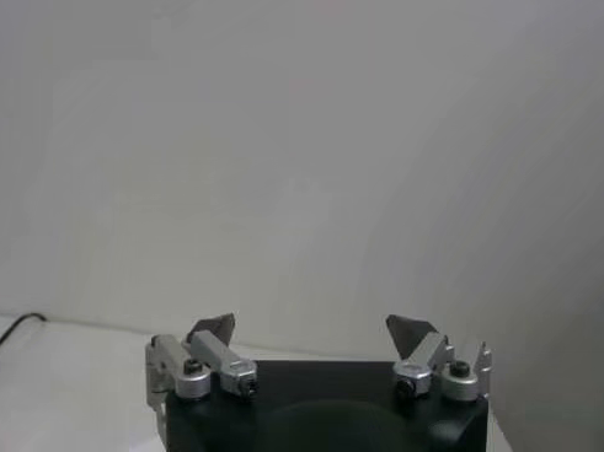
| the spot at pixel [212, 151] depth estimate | 56.0 centimeters |
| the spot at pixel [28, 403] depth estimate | 44.7 centimeters |
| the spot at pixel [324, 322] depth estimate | 59.5 centimeters |
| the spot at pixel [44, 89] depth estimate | 57.0 centimeters |
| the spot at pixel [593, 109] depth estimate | 50.2 centimeters |
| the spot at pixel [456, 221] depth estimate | 54.6 centimeters |
